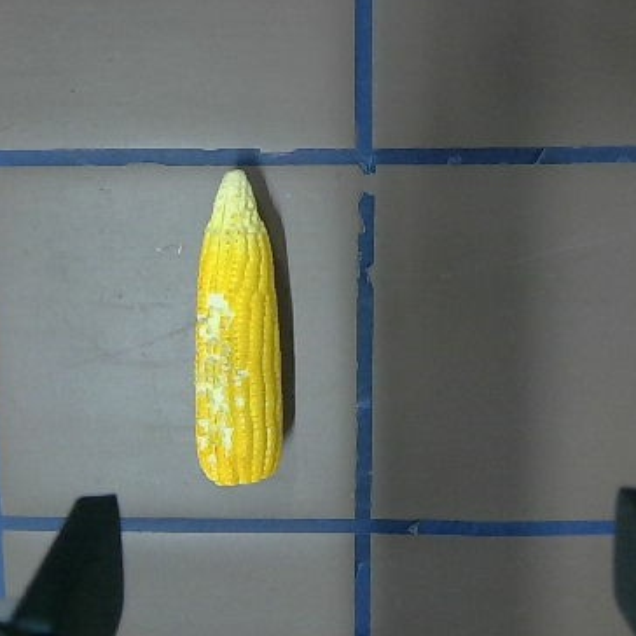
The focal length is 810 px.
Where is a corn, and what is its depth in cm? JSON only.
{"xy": [236, 301], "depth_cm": 45.4}
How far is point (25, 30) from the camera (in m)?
0.472
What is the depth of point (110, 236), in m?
0.493
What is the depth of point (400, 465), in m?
0.513
